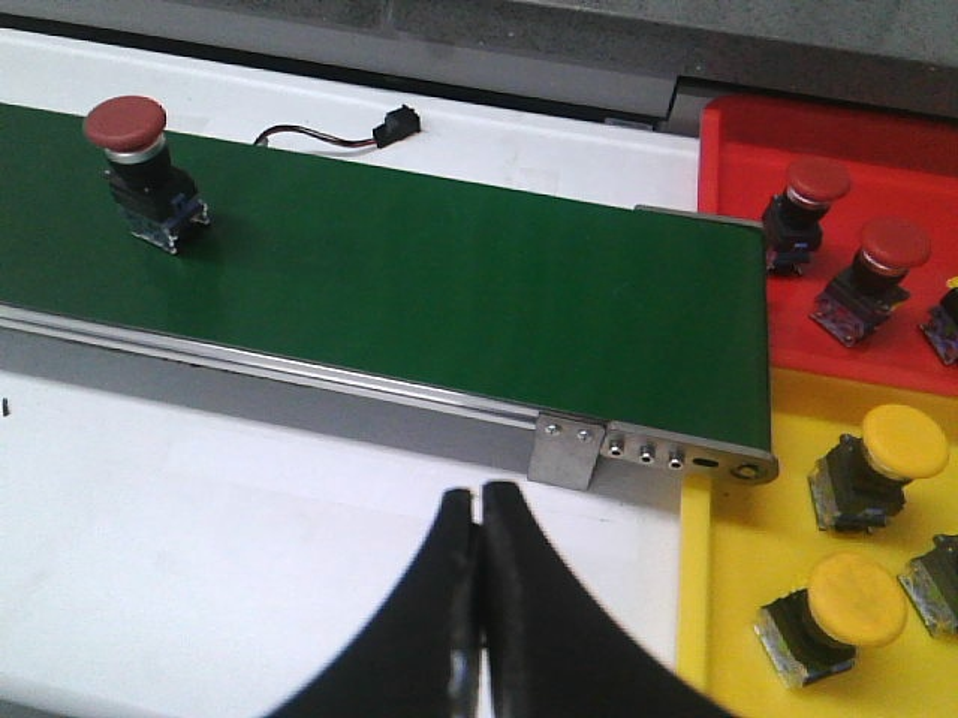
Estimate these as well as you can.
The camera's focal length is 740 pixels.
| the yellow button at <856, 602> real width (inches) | 1.5 |
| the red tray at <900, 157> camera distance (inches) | 22.1 |
